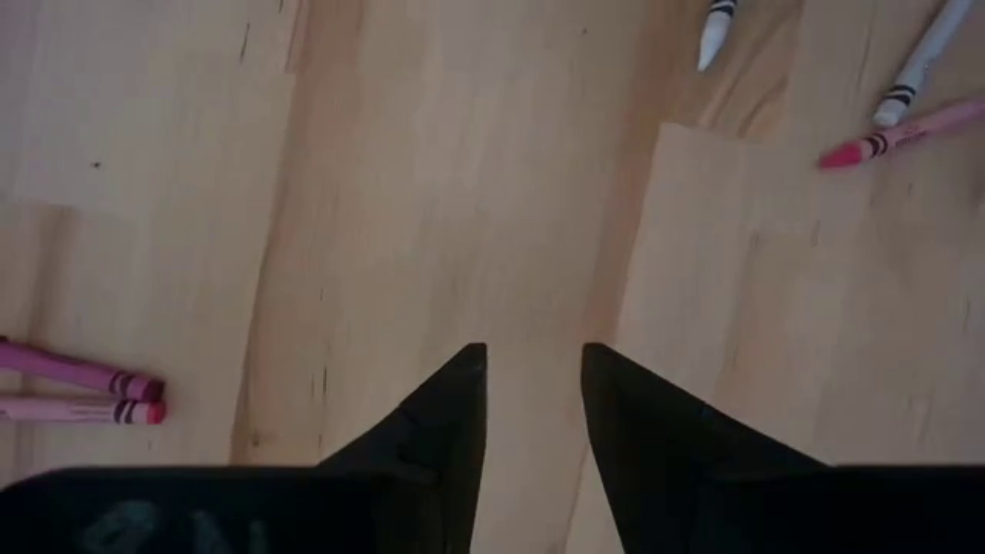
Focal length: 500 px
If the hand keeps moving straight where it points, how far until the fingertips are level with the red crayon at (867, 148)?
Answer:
About 4.0 in.
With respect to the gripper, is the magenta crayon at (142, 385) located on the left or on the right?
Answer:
Left.
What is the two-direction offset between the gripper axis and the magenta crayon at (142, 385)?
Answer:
Left by 5.5 in, then down by 1.7 in.
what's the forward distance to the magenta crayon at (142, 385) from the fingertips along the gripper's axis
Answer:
About 2.4 in.
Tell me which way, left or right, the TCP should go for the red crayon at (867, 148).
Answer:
Right.
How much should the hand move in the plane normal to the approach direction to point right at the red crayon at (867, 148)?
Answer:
Right by 5.3 in, then up by 1.5 in.
